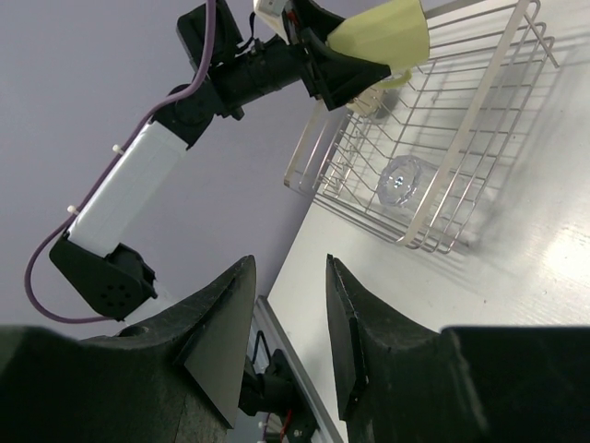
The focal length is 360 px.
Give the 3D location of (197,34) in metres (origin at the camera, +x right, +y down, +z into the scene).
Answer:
(-0.121, -0.215, 0.417)

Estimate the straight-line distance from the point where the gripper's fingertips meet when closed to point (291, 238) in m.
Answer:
0.754

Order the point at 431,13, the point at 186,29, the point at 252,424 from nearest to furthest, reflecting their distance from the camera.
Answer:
the point at 186,29, the point at 431,13, the point at 252,424

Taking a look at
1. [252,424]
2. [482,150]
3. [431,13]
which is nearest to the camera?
[482,150]

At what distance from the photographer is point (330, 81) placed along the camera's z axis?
1.392 ft

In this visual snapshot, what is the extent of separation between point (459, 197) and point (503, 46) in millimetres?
183

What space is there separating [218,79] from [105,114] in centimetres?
36.5

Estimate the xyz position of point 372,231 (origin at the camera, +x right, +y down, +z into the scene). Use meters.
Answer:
(0.120, 0.020, 0.617)

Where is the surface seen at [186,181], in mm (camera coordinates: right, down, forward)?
(-248, -82, 777)

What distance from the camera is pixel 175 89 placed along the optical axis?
428 millimetres

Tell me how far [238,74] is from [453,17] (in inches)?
16.61

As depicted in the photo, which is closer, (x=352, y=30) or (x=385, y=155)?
(x=352, y=30)

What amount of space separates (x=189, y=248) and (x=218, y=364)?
2.523ft

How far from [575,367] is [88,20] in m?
0.810

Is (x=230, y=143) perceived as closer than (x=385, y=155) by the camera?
No

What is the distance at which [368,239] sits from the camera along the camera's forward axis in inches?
24.51

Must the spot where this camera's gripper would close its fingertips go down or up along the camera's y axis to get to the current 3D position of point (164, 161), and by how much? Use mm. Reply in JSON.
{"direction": "up", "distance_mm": 91}

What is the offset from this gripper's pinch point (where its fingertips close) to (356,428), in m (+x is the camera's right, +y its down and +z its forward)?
(0.017, 0.025, -0.074)

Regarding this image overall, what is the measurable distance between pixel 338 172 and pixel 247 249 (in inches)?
11.33

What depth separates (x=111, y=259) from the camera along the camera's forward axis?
1.551ft

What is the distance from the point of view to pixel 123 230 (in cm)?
45.5

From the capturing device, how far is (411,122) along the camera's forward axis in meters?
0.627

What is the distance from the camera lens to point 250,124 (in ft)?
2.581

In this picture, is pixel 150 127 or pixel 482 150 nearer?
pixel 150 127

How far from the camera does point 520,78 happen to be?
461 millimetres

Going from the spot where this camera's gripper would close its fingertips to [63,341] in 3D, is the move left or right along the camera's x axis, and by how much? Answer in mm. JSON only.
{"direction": "left", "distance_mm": 21}

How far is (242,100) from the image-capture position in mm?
460
